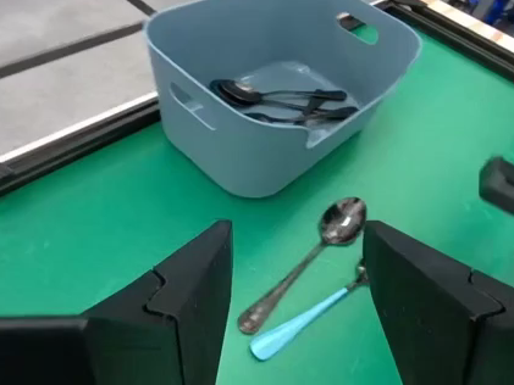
According to the wrist camera, the metal spoon at (314,250) sits relative to the claw's center line at 14 centimeters down.
Distance from the claw tips to the grey-blue bin at (277,81) is estimated at 43 centimeters.
The TCP must translate sideways to align with the metal spoon at (314,250), by 4 centimeters right.
Depth-wise, along the approach, the metal spoon at (314,250) lies in front of the fingers by 22 centimeters.
